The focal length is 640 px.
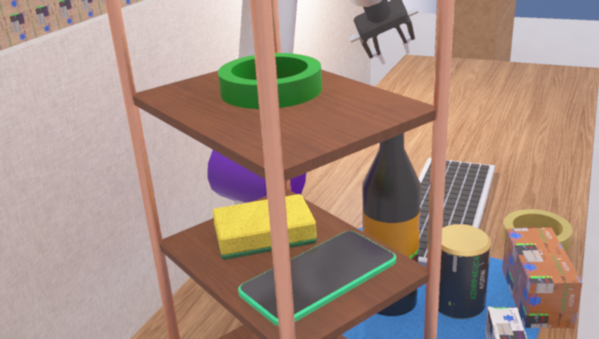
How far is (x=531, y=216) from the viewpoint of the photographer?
3.453 feet

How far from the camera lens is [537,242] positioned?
2.908 feet

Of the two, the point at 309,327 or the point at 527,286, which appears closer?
the point at 309,327

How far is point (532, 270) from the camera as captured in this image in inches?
32.64

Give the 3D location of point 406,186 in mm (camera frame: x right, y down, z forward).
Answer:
(134, 21, 794)

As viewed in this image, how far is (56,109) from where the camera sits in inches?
33.19

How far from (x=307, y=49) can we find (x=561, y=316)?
0.95 meters

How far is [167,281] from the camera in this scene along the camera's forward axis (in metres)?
0.75

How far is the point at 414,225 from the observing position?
82.2cm

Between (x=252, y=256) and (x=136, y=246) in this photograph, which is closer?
(x=252, y=256)

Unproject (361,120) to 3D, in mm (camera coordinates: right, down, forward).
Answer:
(54, -43, 553)

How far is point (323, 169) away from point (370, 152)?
12.5 centimetres

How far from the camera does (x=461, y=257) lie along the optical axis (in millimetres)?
813

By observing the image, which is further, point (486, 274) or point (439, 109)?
point (486, 274)

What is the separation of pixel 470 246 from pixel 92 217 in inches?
21.25

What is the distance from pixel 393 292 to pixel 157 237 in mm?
274

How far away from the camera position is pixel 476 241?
2.728 ft

